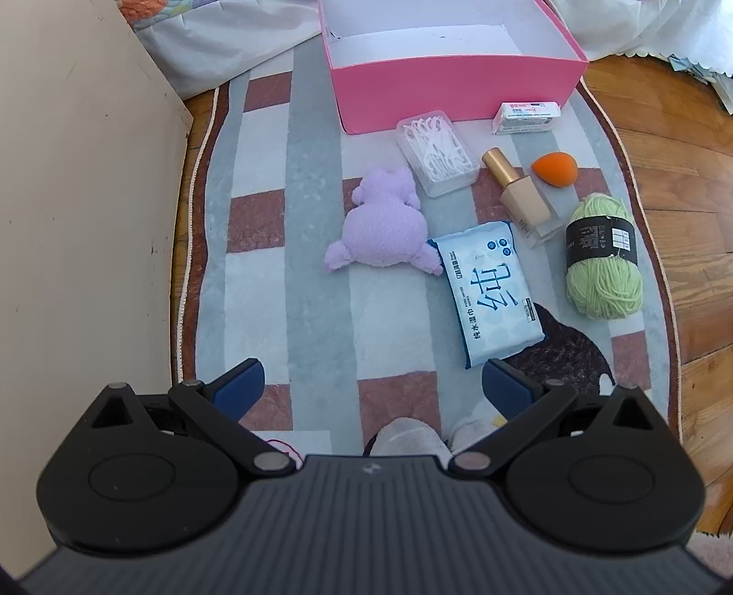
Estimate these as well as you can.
- Can you tell if point (278,110) is more than 50 centimeters away from the camera? Answer yes or no.
- no
- Depth reading at point (363,97)?
- 31.1 centimeters
- Are the camera and point (342,151) separated by more than 60 centimeters? Answer yes or no.
- no
- Looking at this photo, what's the depth of point (172,127)?
- 34.7 centimeters
- Distance, point (342,151) to point (375,305)?
- 17.8 centimeters
- What depth would a depth sensor at the camera report for point (166,288)?
- 33.7 centimeters
- Please tell me the depth of point (375,305) as seen from the camera.
- 31.6 centimeters
- Estimate the camera's range to point (265,269).
- 33.2 centimeters
